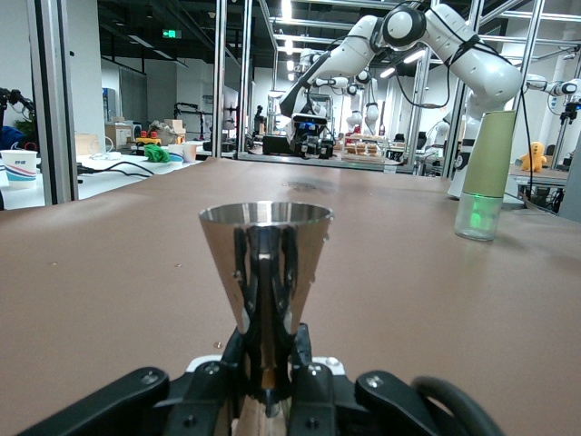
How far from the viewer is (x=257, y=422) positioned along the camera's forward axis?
127mm

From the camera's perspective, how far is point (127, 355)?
260 mm

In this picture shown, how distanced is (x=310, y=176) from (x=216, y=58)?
30.59 inches

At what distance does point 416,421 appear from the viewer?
91mm

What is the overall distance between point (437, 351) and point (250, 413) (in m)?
0.219

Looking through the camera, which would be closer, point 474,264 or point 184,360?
point 184,360

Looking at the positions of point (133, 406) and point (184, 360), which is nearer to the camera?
point (133, 406)

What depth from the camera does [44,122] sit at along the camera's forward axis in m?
0.561

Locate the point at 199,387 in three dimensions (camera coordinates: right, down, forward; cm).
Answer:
(-2.9, 5.0, 10.6)

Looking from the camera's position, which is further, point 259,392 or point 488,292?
point 488,292

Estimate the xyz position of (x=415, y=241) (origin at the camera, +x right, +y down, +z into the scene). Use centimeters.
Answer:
(21.4, 3.4, 61.6)

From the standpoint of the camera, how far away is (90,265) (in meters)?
0.411

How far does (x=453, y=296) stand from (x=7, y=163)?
95.1cm

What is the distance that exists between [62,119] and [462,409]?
0.676 meters

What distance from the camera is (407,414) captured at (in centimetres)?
9.4

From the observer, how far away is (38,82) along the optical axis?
0.542 metres

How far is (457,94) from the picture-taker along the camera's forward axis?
1.672 meters

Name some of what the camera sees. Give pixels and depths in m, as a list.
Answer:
- metal cup (263, 262): 0.104 m
